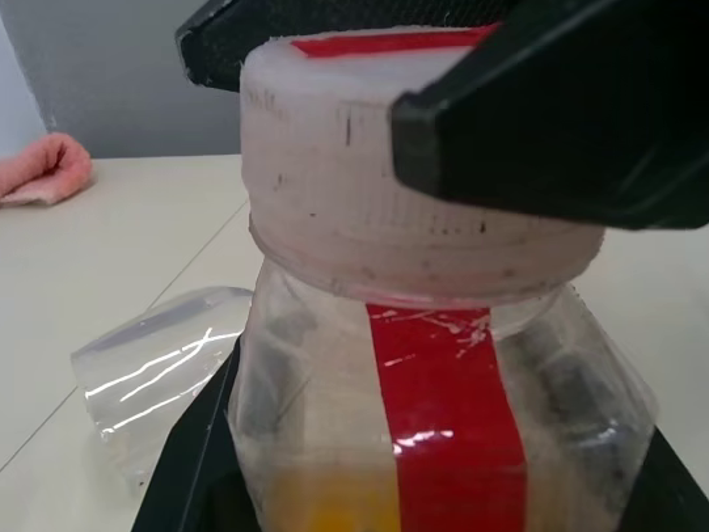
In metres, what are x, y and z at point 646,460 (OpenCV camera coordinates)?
(0.036, 0.024, 0.062)

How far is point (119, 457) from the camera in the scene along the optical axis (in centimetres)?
20.6

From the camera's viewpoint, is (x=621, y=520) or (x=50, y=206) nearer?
(x=621, y=520)

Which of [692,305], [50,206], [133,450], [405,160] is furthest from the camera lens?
[50,206]

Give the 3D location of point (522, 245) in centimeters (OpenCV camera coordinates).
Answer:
(1.8, -0.2, 5.5)

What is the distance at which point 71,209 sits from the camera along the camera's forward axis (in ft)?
1.809

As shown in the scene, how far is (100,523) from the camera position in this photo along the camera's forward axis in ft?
0.695

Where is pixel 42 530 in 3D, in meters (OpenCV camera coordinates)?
(-0.134, 0.114, 0.213)

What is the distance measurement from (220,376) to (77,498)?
20.7 cm

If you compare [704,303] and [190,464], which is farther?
[704,303]

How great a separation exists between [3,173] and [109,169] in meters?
0.127

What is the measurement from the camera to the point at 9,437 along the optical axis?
0.261 metres

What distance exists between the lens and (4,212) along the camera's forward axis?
565mm

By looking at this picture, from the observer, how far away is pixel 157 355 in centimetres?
21.6

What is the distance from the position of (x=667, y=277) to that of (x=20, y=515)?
379 mm

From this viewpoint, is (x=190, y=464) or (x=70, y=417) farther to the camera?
(x=70, y=417)

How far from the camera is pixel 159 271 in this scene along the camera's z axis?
1.320 feet

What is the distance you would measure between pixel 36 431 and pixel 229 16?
0.900ft

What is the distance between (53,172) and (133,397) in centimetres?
50.5

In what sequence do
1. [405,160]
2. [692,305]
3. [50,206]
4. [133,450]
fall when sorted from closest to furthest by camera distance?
[405,160] → [133,450] → [692,305] → [50,206]

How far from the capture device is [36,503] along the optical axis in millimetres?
224

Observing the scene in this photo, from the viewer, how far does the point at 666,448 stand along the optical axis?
64mm

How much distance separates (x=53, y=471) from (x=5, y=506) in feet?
0.073
